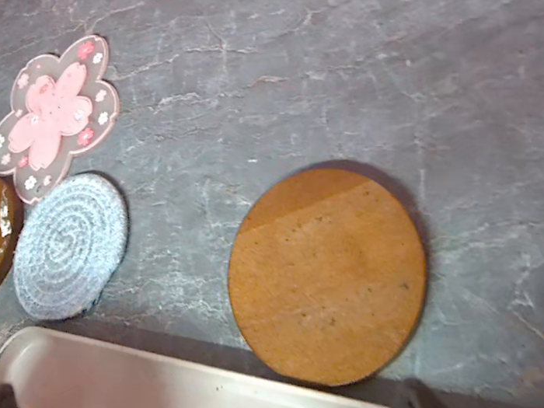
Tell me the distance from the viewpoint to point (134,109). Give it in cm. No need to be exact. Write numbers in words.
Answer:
forty-one centimetres
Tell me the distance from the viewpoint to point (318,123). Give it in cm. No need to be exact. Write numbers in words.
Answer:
thirty-four centimetres
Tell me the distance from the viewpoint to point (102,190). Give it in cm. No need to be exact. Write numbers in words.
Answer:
thirty-nine centimetres
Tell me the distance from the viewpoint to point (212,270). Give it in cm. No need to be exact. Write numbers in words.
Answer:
thirty-four centimetres
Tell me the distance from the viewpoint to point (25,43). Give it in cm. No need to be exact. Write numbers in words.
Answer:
fifty-one centimetres
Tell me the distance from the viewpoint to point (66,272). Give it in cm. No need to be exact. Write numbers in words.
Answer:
thirty-eight centimetres
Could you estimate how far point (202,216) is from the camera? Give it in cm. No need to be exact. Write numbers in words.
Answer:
thirty-six centimetres
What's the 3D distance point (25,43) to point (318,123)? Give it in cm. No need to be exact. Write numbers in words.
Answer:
thirty-six centimetres
